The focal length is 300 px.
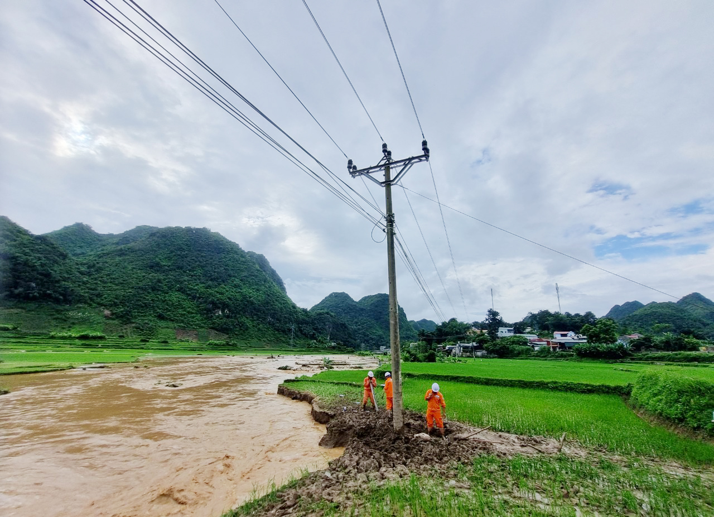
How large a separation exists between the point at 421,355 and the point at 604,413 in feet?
99.3

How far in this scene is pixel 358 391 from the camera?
16.8 m

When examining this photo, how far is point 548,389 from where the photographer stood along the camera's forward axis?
59.7 feet

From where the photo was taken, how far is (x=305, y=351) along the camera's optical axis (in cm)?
7769

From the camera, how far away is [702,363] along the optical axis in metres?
31.3

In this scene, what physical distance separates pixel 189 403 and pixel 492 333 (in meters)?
75.3

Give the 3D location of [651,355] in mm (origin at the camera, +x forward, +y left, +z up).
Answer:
(36875, -36420, -12025)

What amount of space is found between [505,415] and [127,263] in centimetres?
9298

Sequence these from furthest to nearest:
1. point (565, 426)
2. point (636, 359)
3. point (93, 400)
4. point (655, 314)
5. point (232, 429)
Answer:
point (655, 314), point (636, 359), point (93, 400), point (232, 429), point (565, 426)

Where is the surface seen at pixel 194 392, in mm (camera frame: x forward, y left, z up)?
(19656, 10708, -8798)

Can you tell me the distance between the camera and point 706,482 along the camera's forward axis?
19.5 ft

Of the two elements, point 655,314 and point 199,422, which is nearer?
point 199,422

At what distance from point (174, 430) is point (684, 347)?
5938cm

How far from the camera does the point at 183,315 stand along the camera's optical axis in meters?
72.2

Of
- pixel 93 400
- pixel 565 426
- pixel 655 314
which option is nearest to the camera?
pixel 565 426

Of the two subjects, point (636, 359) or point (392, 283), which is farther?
point (636, 359)

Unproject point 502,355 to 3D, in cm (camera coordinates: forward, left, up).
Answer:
(5478, -2667, -1786)

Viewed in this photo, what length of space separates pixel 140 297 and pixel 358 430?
76.6 meters

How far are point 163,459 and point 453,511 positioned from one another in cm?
865

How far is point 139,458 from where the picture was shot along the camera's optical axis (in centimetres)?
896

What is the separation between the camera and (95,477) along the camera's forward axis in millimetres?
7672

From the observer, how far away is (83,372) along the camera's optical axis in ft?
82.6

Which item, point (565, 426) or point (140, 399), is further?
point (140, 399)
